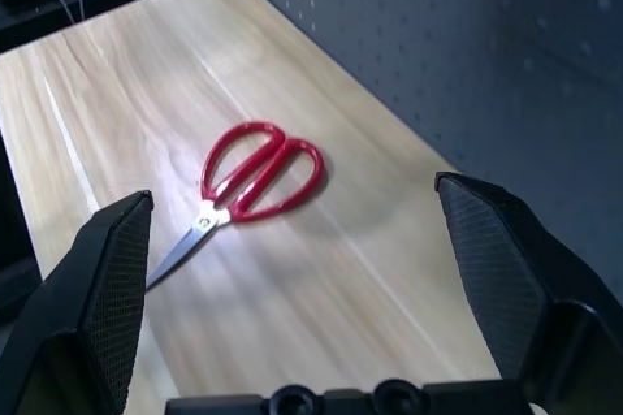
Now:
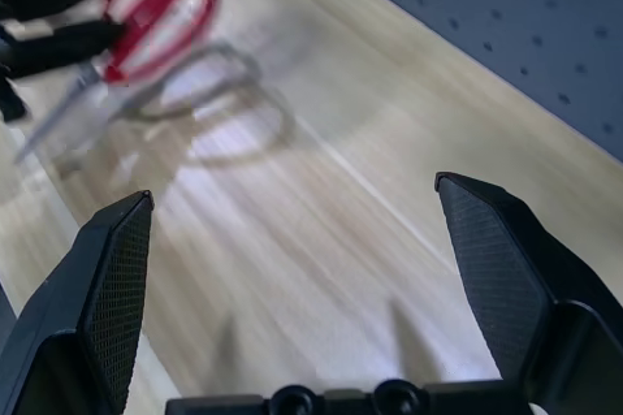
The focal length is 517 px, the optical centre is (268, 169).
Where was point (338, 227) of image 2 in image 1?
[347, 304]
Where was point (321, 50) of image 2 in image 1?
[351, 159]
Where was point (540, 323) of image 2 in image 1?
on the gripper
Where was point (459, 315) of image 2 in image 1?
hidden
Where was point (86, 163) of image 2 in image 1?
hidden
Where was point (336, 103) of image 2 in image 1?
[358, 204]
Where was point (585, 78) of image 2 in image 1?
[560, 213]
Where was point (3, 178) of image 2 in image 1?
[67, 219]
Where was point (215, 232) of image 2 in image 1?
[242, 292]
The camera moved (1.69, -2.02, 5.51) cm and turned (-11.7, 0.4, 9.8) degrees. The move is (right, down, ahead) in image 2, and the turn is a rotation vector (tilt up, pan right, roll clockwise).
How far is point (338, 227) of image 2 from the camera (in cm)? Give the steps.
Same point in image 1: (347, 304)
Lens distortion: small
Corrected for the turn = (347, 304) rotated by (11.7, -0.4, -9.8) degrees = (353, 181)
Shift in y = 181 - 227 = -46 px
Pixels from centre = 181 - 169 = 12 px
Depth = (focal length × move down - pixels from centre × move ahead) / shift = (517 × (-2.02) - 12 × 5.51) / (-46) = (-1044.34 - 66.12) / (-46) = -1110.46 / (-46) = 24.1 cm
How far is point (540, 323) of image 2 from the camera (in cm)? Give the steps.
Same point in image 1: it moves with the camera, so can't triangulate
Depth by eye ≈ 8.1 cm
